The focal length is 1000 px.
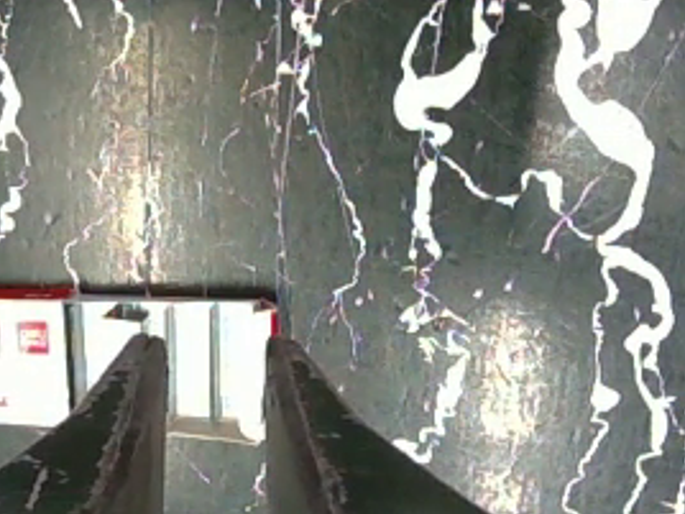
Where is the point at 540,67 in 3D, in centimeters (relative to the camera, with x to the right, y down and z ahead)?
(4.9, -4.7, 25.6)

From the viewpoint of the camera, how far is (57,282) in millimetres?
288

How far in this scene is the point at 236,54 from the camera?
0.27 meters

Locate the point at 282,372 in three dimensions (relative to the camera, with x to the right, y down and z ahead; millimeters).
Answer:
(-8, 15, 131)

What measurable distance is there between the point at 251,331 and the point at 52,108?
84 mm

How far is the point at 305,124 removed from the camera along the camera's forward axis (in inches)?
10.51

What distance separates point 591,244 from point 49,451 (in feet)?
0.63

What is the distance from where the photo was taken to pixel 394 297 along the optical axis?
276 millimetres

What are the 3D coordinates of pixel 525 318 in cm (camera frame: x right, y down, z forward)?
(4.8, 1.6, 27.3)

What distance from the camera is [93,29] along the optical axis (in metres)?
0.27

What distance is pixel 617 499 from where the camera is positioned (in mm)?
282

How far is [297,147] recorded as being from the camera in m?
0.27

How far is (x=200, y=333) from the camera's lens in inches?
11.08

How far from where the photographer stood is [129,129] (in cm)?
27.4

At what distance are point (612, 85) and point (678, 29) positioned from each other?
20 millimetres

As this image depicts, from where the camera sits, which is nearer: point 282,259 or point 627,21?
point 627,21

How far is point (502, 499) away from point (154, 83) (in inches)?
5.92

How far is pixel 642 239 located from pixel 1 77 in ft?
0.59

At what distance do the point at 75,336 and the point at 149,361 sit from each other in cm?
15.5

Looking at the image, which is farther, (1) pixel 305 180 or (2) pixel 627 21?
(1) pixel 305 180
